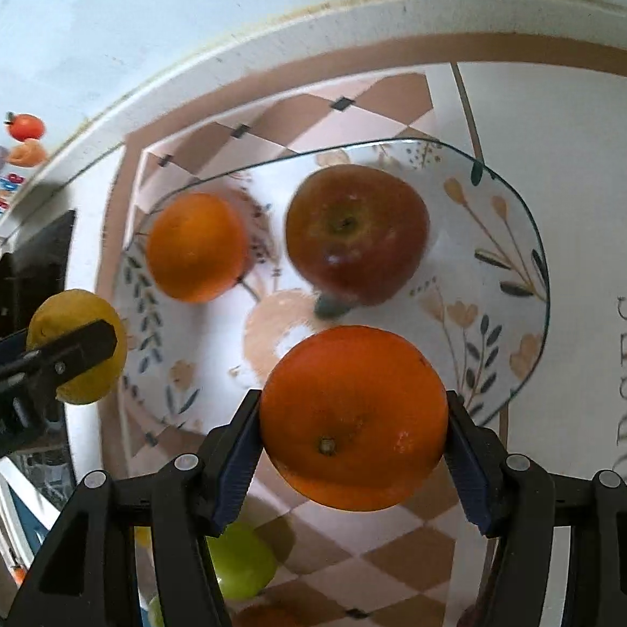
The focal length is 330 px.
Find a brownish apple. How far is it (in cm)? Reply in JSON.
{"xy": [357, 225], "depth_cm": 12.4}
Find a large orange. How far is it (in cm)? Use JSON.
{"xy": [354, 412], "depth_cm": 8.4}
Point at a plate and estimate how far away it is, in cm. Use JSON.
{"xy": [474, 308], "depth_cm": 15.9}
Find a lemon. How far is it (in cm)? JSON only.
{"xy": [63, 312], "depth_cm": 11.6}
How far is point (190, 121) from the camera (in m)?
0.24
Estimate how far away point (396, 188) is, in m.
0.13
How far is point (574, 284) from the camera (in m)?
0.15
